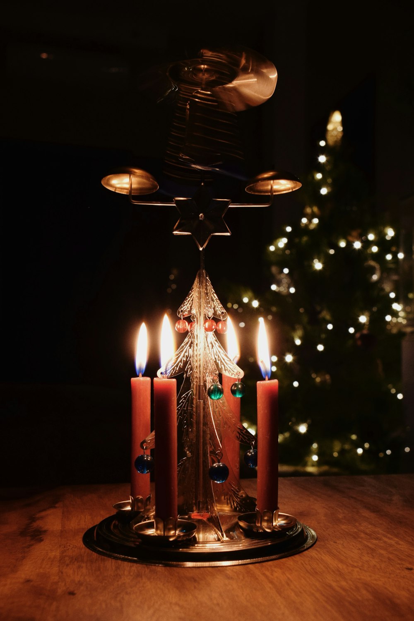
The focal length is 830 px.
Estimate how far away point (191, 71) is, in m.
0.51
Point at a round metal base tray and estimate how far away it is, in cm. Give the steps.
Position in the image: (195, 549)
Endpoints: (83, 542), (310, 546)
Size in pixels = √((310 - 83)² + (546 - 542)²) = 227 px
Real size ≈ 12.9 cm
Depth = focal length · real size / size in pixels = 830 · 12.9 / 227 = 47.2 cm
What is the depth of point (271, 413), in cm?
48.9
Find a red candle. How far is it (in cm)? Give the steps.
Position in the image: (165, 432)
Endpoints: (165, 315), (167, 518)
Size in pixels = √((167 - 165)² + (518 - 315)²) = 203 px
Real size ≈ 11.5 cm
Depth = focal length · real size / size in pixels = 830 · 11.5 / 203 = 47.0 cm
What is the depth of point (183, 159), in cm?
52.7
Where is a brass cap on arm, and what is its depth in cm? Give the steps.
Position in the image: (130, 181)
Endpoints: (102, 179), (157, 184)
Size in pixels = √((157 - 102)² + (184 - 179)²) = 55 px
Real size ≈ 3.6 cm
Depth = focal length · real size / size in pixels = 830 · 3.6 / 55 = 54.3 cm
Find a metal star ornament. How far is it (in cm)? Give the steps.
Position in the image: (202, 217)
Endpoints: (189, 234), (214, 198)
Size in pixels = √((214 - 189)² + (234 - 198)²) = 44 px
Real size ≈ 2.8 cm
Depth = focal length · real size / size in pixels = 830 · 2.8 / 44 = 52.8 cm
